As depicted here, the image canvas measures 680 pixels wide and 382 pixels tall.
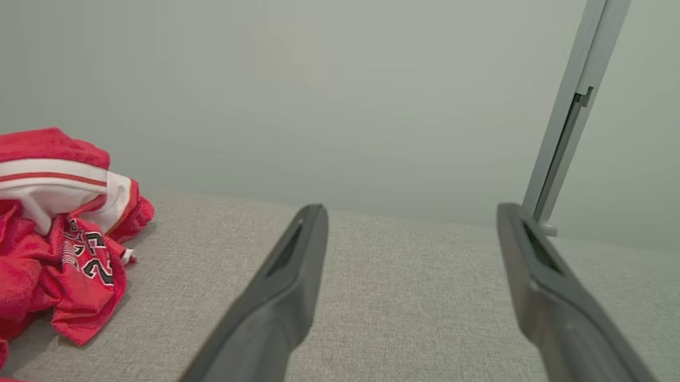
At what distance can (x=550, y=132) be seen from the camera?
66.7 cm

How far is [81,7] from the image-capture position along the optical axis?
0.641 metres

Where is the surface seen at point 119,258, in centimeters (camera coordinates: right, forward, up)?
(-14.4, 31.8, -4.4)

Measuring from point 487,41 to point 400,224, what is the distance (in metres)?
0.335

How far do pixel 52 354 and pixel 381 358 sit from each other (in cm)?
19.1

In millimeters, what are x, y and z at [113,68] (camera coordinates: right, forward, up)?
(-328, 680, 181)

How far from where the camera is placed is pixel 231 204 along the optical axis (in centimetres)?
47.3

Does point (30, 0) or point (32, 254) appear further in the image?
point (30, 0)

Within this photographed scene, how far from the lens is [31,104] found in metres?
0.719

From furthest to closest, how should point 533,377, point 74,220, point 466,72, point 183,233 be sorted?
1. point 466,72
2. point 183,233
3. point 74,220
4. point 533,377

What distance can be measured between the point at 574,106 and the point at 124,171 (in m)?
0.741

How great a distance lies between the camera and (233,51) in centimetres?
65.3

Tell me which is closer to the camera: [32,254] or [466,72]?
[32,254]

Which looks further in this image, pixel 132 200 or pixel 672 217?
pixel 672 217

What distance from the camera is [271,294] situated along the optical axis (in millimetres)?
84

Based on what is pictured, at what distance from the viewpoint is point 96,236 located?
31.6 centimetres

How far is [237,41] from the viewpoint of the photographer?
0.645 m

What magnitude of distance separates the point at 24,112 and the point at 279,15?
424 mm

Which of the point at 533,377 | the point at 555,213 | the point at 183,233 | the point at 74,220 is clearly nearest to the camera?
the point at 533,377

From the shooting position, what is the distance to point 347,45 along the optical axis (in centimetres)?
63.1

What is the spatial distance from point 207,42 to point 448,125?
1.249ft

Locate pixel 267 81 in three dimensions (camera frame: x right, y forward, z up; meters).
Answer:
(-0.107, 0.669, 0.166)

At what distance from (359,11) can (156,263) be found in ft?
1.405
